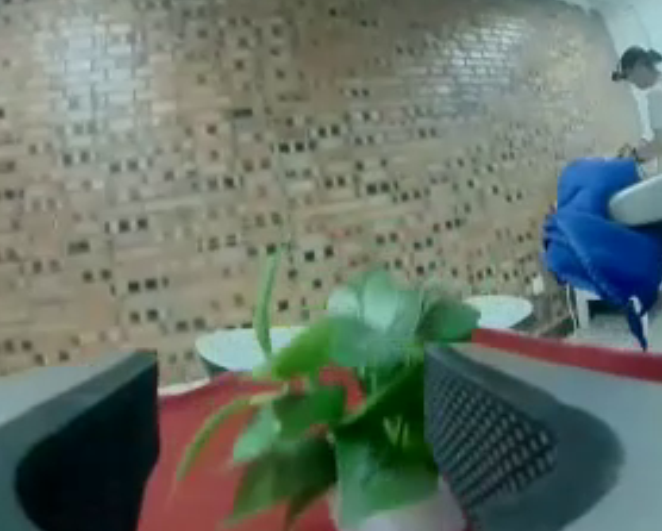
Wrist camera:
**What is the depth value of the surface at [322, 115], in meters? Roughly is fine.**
around 1.87 m

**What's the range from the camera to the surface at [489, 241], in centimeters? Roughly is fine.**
around 231 cm

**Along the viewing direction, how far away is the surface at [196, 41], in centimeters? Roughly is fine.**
around 162 cm

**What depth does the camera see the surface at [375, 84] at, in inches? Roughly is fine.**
around 79 in

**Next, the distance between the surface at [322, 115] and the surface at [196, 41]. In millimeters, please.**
around 820 mm

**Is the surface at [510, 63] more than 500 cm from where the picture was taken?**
no

